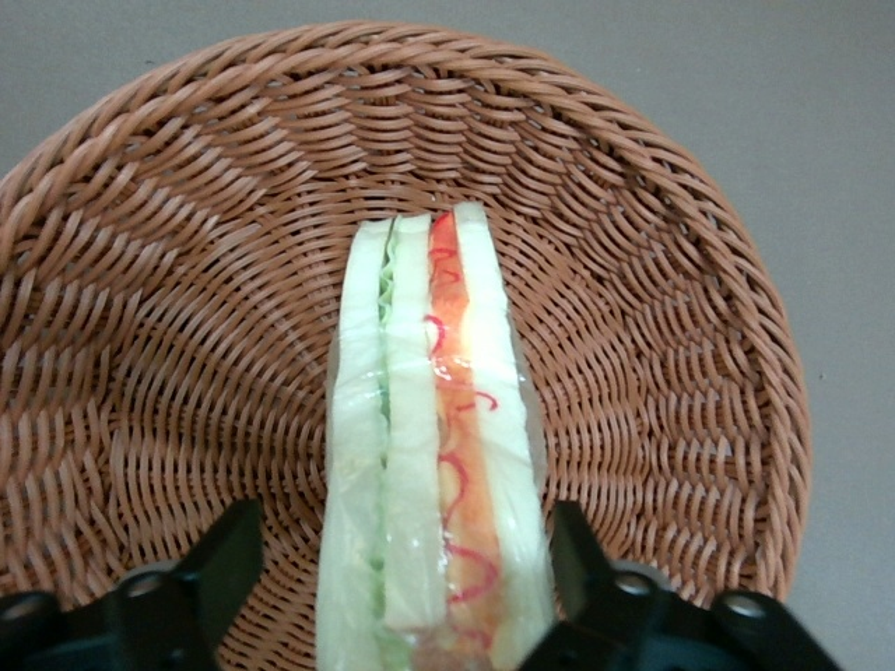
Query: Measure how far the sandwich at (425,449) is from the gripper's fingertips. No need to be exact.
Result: 4 cm
